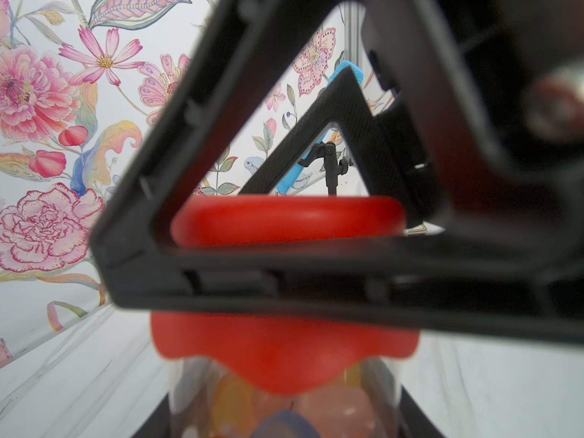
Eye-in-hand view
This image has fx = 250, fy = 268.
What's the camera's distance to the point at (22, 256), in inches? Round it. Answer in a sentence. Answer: The depth is 16 inches.
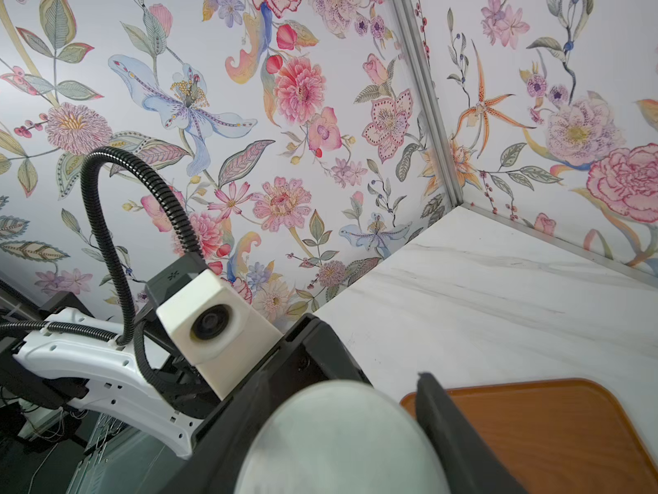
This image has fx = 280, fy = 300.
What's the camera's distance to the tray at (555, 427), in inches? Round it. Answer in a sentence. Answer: The depth is 15 inches.
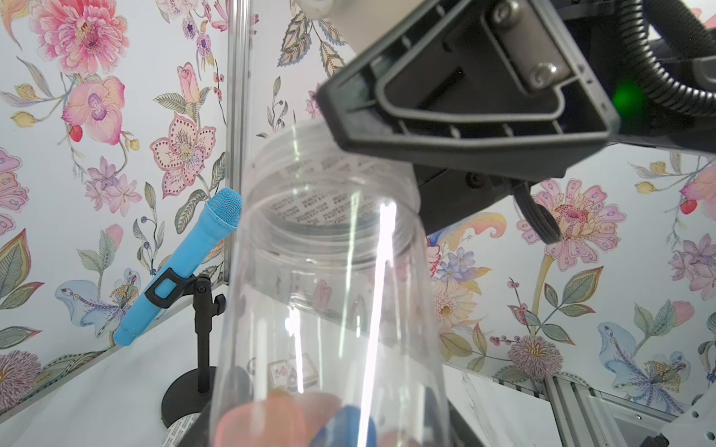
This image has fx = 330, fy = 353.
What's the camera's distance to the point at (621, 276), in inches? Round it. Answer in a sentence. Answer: The depth is 24 inches.
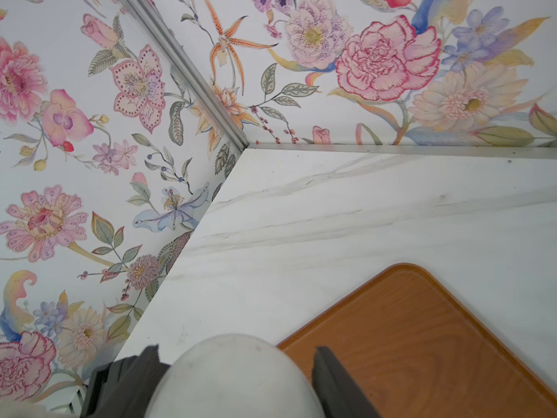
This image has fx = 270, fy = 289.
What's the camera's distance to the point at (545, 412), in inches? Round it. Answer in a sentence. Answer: The depth is 12 inches.
